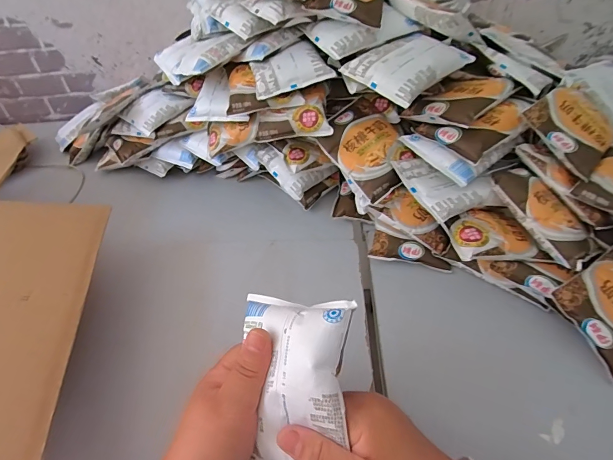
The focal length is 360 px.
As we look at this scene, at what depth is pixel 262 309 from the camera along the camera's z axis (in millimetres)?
290

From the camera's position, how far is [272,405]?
256 millimetres

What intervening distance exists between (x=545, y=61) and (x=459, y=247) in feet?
0.923

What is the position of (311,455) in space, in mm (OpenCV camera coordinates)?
(2, 146, 237)

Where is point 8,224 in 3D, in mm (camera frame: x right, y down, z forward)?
(-332, -6, 380)

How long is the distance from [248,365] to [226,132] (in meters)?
0.353

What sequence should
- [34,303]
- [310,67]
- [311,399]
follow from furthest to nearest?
[310,67] → [34,303] → [311,399]

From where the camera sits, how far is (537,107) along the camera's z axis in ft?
1.382

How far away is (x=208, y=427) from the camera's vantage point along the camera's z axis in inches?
9.63

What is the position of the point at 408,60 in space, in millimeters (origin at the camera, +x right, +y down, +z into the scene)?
(113, -191, 423)

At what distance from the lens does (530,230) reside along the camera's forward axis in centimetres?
40.3

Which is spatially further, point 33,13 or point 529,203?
point 33,13

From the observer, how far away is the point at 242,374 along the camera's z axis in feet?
0.844

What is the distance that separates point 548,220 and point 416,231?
0.130 m

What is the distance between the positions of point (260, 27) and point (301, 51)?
6.4 cm

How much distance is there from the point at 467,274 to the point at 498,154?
0.144 meters

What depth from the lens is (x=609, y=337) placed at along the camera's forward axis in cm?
36.1

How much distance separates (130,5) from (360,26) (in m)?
0.477

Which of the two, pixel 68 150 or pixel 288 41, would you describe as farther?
pixel 68 150

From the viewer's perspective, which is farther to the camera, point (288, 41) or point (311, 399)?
point (288, 41)

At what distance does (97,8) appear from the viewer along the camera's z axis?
66.1 cm

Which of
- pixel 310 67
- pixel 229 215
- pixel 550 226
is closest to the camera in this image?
pixel 550 226

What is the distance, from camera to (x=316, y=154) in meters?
0.498
